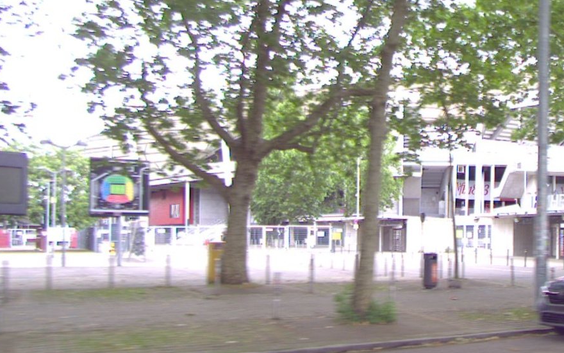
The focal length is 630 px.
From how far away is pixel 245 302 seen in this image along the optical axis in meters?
14.2

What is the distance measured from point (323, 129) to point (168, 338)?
11881mm

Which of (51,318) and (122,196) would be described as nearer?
(51,318)

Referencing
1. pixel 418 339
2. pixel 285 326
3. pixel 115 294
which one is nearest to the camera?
pixel 418 339

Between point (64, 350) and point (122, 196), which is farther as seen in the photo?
point (122, 196)

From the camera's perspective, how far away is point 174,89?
22.4m

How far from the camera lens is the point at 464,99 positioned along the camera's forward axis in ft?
70.2

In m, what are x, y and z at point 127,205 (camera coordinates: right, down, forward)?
(-7.68, 1.51, 34.02)

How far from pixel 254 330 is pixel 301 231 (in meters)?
53.2

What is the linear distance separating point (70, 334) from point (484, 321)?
7124mm

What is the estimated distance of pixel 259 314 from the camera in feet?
41.0

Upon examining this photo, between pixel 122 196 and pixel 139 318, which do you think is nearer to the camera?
pixel 139 318

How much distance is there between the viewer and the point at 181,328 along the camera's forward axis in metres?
11.1

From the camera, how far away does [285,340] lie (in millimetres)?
9713

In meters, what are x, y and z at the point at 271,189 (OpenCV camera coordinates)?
(-1.10, 1.63, 81.62)

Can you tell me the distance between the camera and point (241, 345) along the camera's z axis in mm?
9465

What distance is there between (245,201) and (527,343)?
34.4 ft

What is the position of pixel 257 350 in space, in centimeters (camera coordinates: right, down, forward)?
(-33, 241, 916)

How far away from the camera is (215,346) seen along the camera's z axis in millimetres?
9410

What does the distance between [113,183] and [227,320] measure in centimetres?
2329

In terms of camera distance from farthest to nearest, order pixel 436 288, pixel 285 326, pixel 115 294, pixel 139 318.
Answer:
pixel 436 288 → pixel 115 294 → pixel 139 318 → pixel 285 326

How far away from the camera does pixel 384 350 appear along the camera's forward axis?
917cm

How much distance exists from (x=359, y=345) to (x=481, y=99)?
1432 centimetres
